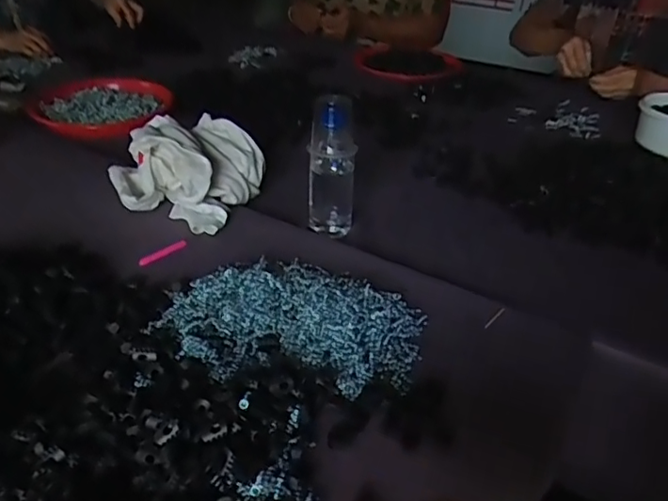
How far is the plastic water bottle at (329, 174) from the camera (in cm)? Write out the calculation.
Edges: (334, 95), (332, 237)
Real size: about 18.6 cm
Size in pixels = sqrt((334 - 332)^2 + (237 - 95)^2) = 142 px
Focal length: about 580 px
Distance from the camera = focal length * real size / size in pixels = 580 * 18.6 / 142 = 76.0 cm
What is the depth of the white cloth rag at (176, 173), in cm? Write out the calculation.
Edges: (107, 171), (264, 171)
Real size: about 21.9 cm
Size in pixels = 264 - 107 = 157 px
Distance from the camera = focal length * real size / size in pixels = 580 * 21.9 / 157 = 80.9 cm
